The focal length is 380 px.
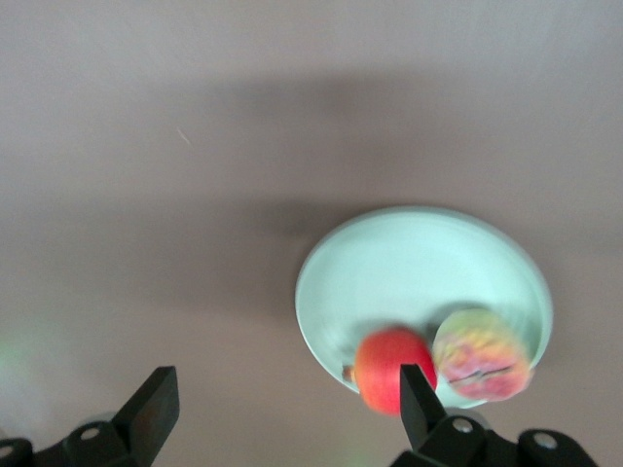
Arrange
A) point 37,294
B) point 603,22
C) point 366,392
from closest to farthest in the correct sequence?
point 603,22 < point 366,392 < point 37,294

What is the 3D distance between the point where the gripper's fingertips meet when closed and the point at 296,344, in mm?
280

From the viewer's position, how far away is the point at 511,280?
32.7cm

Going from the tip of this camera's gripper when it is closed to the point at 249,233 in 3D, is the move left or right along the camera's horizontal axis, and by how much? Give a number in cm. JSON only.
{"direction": "left", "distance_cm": 5.6}

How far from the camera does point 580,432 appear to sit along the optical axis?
383 millimetres

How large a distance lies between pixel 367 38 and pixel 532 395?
375 millimetres

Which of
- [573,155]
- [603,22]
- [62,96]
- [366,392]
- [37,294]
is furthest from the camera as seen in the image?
[37,294]

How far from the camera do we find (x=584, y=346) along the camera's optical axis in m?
0.34

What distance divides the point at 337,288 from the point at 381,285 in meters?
0.04

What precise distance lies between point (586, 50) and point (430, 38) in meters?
0.10

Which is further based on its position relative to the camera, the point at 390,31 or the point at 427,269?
the point at 427,269

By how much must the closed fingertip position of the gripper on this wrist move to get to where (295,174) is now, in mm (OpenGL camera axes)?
(-6, 116, -185)

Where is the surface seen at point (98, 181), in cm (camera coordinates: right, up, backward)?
(-23.8, 5.9, -41.4)

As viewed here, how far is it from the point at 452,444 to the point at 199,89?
337mm

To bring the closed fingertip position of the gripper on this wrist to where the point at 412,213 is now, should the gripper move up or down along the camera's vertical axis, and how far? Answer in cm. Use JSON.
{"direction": "up", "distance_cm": 7.9}

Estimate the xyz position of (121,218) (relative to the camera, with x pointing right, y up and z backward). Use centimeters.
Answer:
(-22.0, 1.9, -42.8)

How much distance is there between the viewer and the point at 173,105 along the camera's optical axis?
35.2 cm

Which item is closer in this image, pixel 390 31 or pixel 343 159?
pixel 390 31

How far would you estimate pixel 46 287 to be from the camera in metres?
0.51

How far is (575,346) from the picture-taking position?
0.34 m

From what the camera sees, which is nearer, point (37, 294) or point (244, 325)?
point (244, 325)

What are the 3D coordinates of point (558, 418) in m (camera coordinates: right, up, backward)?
(0.251, -0.189, -0.383)

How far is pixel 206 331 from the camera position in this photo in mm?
466

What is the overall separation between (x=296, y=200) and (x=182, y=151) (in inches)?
4.88

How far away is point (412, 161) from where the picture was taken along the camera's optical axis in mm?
315

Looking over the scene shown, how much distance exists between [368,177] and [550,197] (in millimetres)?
146

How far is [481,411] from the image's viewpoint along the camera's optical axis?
40.6 centimetres
